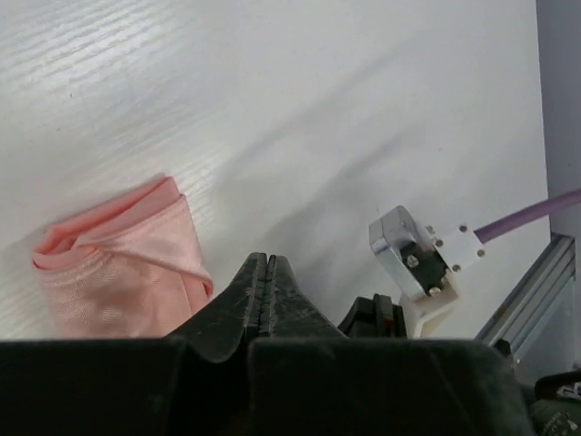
<question>what depth is pixel column 136, row 155 at
I need it in m.</question>
<answer>0.21 meters.</answer>
<question>At what distance from the camera does pixel column 131, row 61 appear? I need it in m.</question>
<answer>0.20 meters.</answer>
<question>Pixel column 46, row 227 is how far from the camera? I need it in m.</question>
<answer>0.19 meters.</answer>
<question>Report the depth value at pixel column 563, row 65. I need it in m.</question>
<answer>0.48 meters.</answer>
<question>Does pixel column 509, row 296 appear closer to the camera than pixel column 18, row 90 in this picture? True or false?</question>
<answer>False.</answer>
